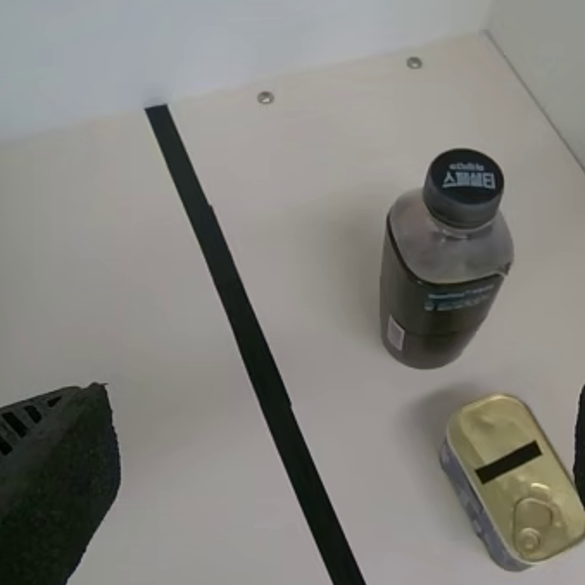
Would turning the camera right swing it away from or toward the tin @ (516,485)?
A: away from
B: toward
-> B
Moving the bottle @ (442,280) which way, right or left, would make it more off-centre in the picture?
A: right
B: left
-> A
